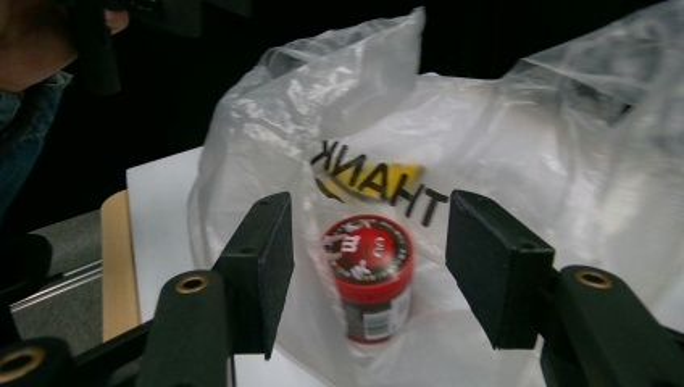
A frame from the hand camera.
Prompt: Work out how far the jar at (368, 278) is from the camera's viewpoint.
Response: 21.5 cm

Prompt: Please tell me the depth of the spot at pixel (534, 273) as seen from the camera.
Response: 6.7 cm

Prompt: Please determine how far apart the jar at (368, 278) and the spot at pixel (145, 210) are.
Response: 30.0 cm

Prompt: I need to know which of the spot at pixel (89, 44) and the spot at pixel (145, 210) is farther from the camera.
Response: the spot at pixel (145, 210)

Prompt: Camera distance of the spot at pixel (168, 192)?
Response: 41.5 cm

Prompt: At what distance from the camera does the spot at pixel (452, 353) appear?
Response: 24.8 cm

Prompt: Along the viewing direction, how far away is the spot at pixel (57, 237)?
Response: 129.8 cm

